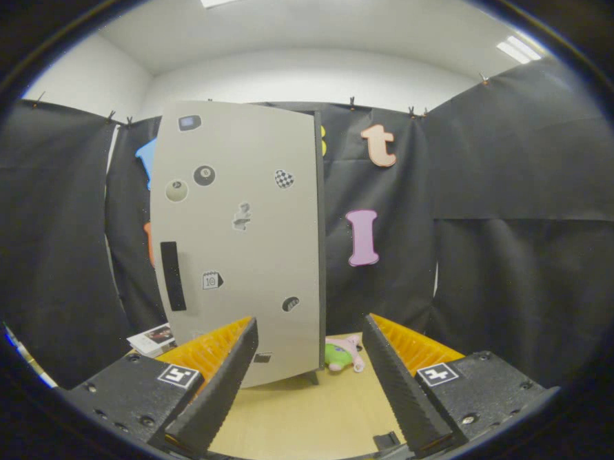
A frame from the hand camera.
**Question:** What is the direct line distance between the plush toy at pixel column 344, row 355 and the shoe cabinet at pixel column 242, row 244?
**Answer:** 589 mm

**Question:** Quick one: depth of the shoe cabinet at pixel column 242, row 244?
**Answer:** 451 mm

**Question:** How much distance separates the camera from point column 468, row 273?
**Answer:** 895 mm

